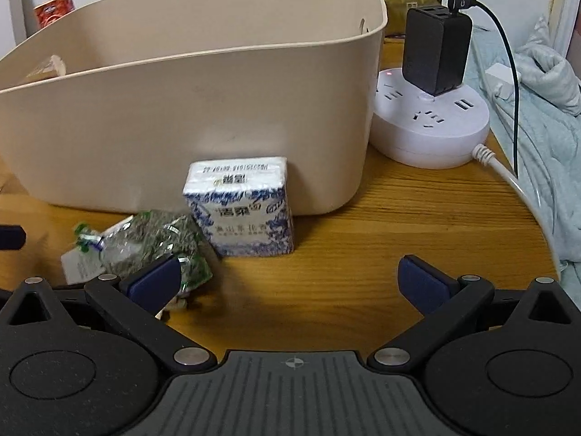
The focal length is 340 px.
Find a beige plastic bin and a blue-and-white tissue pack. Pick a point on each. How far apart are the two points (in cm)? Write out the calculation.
Beige plastic bin: at (189, 104), depth ≈ 14.2 cm
Blue-and-white tissue pack: at (243, 209), depth ≈ 16.0 cm
Difference in the image plane ≈ 5.2 cm
Depth difference = 16.0 - 14.2 = 1.8 cm
Straight-line distance = √(difference in the image plane² + depth difference²) = √(5.2² + 1.8²) = 5.5 cm
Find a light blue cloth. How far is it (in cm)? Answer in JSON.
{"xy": [570, 140], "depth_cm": 38.3}
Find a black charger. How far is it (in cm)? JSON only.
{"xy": [435, 50], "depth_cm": 23.8}
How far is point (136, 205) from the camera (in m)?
0.208
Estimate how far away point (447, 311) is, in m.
0.072
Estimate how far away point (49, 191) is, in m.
0.211
